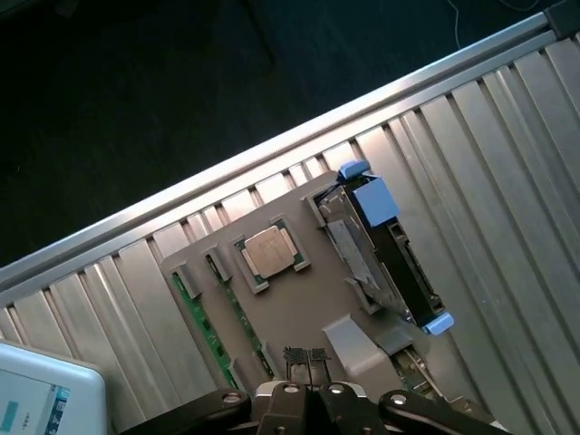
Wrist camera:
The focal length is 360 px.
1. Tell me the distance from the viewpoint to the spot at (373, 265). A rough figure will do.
It's about 240 millimeters away.
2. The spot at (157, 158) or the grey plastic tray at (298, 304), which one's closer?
The grey plastic tray at (298, 304) is in front.
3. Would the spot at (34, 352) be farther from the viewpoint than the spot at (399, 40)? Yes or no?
no
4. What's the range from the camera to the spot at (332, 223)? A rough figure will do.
Close to 311 millimeters.
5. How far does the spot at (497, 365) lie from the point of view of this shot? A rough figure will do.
About 378 millimeters from the camera.
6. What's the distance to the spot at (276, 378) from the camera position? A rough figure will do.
Approximately 343 millimeters.
